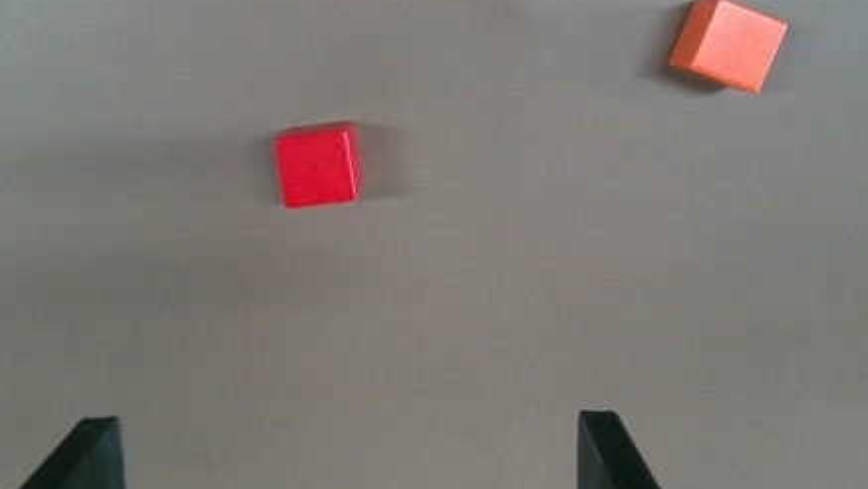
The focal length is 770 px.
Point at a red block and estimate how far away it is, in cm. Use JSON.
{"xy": [320, 163], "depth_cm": 51.8}
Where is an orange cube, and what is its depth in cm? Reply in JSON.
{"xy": [729, 40], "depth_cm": 49.7}
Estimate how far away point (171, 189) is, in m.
0.571
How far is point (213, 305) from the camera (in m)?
0.585
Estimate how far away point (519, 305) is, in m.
0.577
